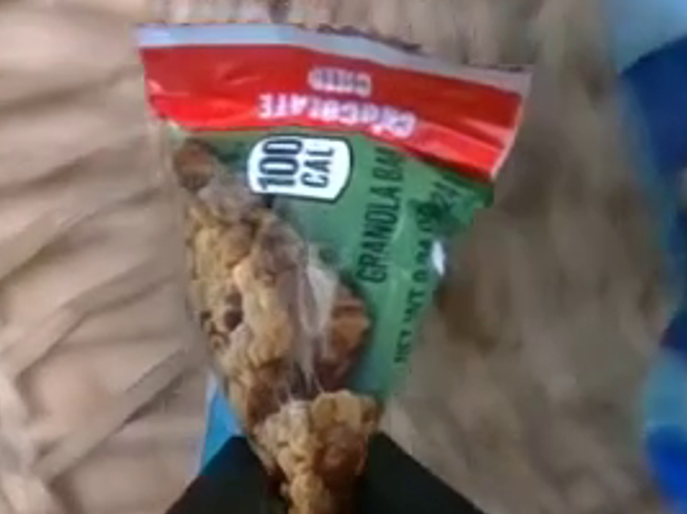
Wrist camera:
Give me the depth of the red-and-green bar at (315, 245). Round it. Its depth is about 9 cm.
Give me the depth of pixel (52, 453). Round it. Its depth is about 13 cm.
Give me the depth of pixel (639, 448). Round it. Its depth is about 10 cm.
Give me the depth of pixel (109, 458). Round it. Its depth is about 13 cm.
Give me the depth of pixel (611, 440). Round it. Its depth is about 11 cm.
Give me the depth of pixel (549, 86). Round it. Its depth is about 10 cm.
